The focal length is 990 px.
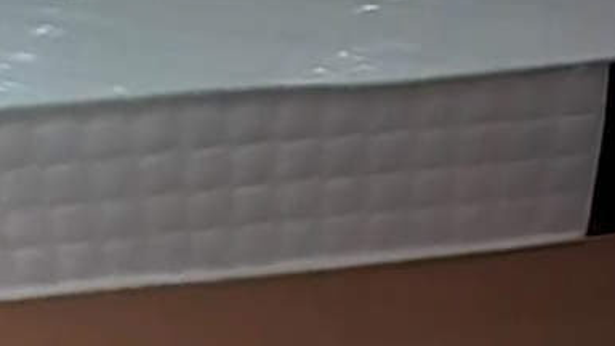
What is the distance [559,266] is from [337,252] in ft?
0.832

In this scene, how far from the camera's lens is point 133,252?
1.022m

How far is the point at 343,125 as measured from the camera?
0.985m

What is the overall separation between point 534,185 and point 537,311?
191 millimetres

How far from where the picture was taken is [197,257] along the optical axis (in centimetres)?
103.9

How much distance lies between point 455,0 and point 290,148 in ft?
0.792

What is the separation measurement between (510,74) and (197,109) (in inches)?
11.95

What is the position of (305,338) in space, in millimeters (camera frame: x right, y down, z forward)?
(-5, 187, 1147)

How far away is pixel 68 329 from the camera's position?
106.9 cm

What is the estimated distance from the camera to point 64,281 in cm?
102.2

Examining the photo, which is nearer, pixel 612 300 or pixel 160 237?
pixel 160 237

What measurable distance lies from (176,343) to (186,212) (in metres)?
0.183

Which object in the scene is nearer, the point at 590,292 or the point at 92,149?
the point at 92,149

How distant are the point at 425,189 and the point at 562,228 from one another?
167mm

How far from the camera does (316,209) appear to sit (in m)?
1.033

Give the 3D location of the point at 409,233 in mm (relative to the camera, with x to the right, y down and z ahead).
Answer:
(104, 62, 1066)

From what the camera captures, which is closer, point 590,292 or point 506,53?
point 506,53

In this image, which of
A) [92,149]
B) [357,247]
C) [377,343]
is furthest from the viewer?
[377,343]

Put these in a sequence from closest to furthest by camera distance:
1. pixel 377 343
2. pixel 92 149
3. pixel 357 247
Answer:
pixel 92 149
pixel 357 247
pixel 377 343

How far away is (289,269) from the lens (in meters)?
1.066

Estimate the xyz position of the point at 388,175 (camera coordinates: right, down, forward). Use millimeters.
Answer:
(80, 2, 1022)

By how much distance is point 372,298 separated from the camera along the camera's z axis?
1.123 meters

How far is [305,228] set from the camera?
1043 mm
